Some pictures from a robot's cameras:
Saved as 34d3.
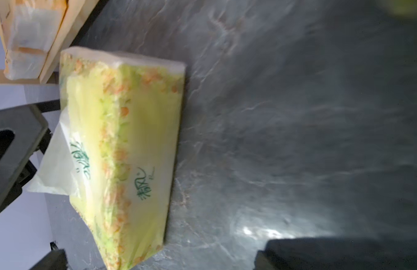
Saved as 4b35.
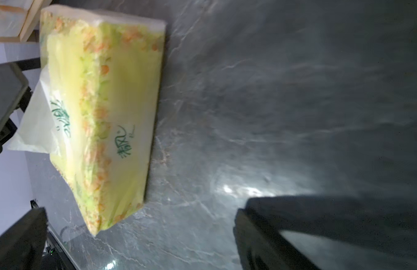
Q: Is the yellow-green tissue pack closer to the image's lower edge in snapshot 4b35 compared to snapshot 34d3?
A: No
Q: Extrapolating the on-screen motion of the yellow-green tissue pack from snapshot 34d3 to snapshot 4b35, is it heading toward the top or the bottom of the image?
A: The top
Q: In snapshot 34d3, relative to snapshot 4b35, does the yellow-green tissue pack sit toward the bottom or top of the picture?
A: Bottom
